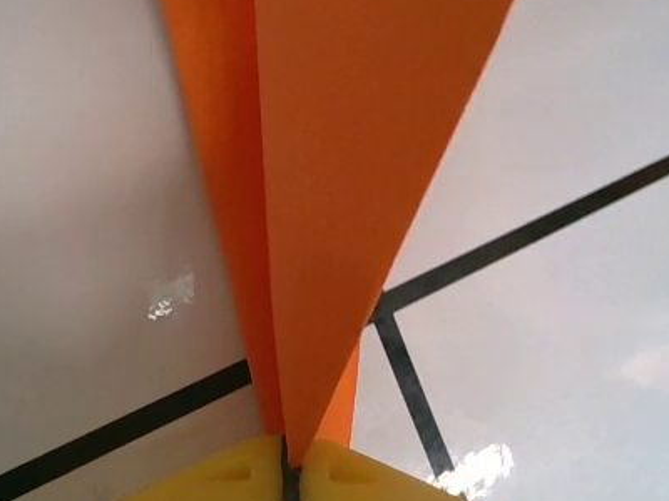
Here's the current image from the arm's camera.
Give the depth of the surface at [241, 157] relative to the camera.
4.1 inches
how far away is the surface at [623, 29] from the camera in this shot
5.6 inches
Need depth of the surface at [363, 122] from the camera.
4.1 inches
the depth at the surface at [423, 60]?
4.3 inches
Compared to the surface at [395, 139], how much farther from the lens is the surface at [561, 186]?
1.1 inches
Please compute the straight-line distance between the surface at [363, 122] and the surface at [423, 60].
0.6 inches
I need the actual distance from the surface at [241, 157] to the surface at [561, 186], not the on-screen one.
2.6 inches
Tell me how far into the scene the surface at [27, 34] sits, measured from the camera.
3.7 inches
